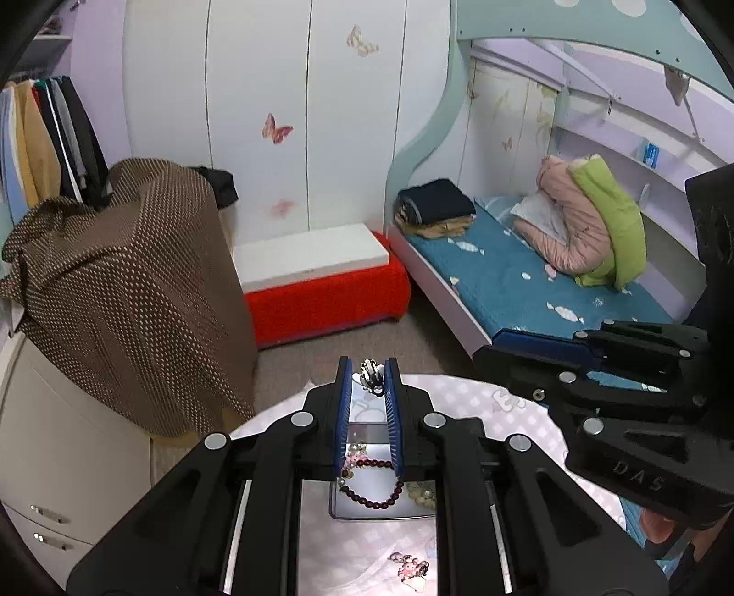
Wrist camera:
What's the z-distance of the small silver ornament at pixel 372,372 from the camera? (Unit: metres) Just the number.
0.128

Between the brown dotted cover at pixel 138,284 and the bed at pixel 528,284, what's the distance? (Unit: metres) Just the number.
1.182

Quick check: how far is the small silver ornament at pixel 372,372 from the point at 525,395? (Unit: metres) Just the number.
0.071

Let me know the depth of the point at 285,116. (Unit: metres) Just the number.
0.907

The round table at pixel 459,394 or the bed at pixel 528,284, farther from camera?
bed

2 m — is the red bench at pixel 326,303 closer than that to the camera? Return a boolean.
true

